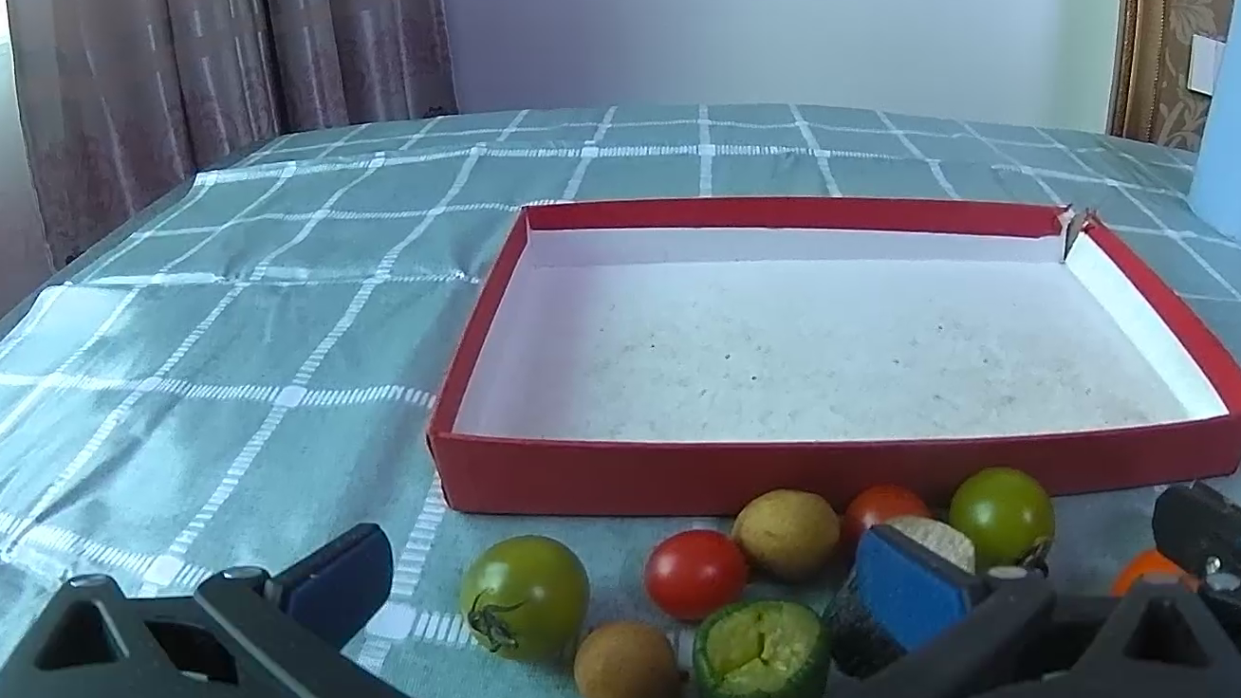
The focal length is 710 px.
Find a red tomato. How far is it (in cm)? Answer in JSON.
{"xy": [694, 573], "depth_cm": 18.7}
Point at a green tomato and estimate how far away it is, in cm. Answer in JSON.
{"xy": [527, 586], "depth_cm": 17.2}
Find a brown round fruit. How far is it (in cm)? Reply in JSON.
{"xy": [626, 676], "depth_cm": 15.9}
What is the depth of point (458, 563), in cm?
21.4
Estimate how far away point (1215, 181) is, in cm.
43.1
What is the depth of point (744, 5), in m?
1.101
